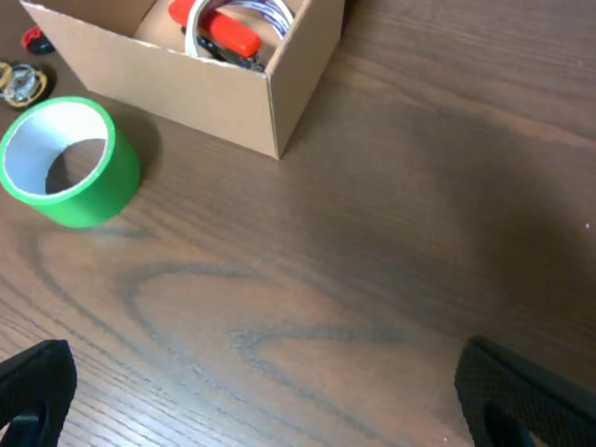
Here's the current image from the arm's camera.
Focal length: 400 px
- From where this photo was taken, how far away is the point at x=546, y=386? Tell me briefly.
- Around 7.1 centimetres.
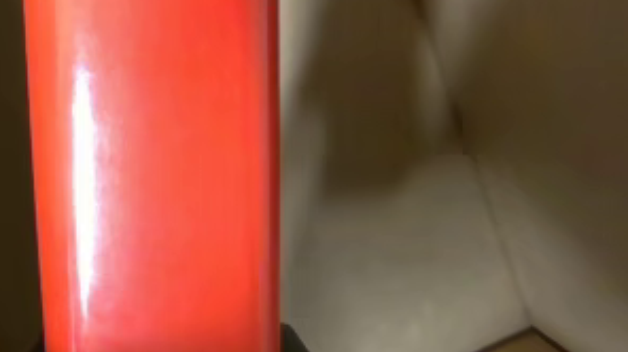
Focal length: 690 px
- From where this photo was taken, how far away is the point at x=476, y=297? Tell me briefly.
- Around 20.0 centimetres.
